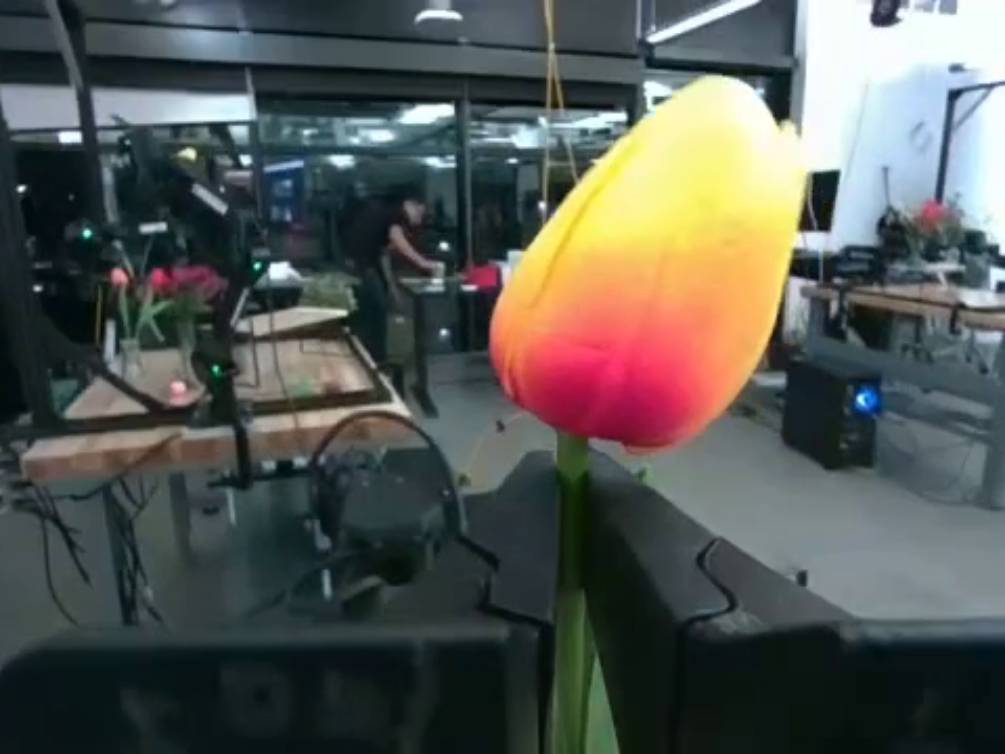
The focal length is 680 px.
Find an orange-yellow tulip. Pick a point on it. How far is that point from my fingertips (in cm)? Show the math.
Where the fingertips would meet: pixel (584, 487), depth ≈ 10.9 cm
Orange-yellow tulip: pixel (635, 313), depth ≈ 8.1 cm
Forward = object depth − fingertip depth = 8.1 − 10.9 = -2.8 cm
Right of the fingertips ≈ 0.3 cm
Down from the fingertips ≈ -2.5 cm
Distance = √(forward² + right² + down²) = √((-2.8)² + 0.3² + (-2.5)²) = 3.8 cm
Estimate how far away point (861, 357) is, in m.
3.269
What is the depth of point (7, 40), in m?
3.571
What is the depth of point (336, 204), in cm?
442.1
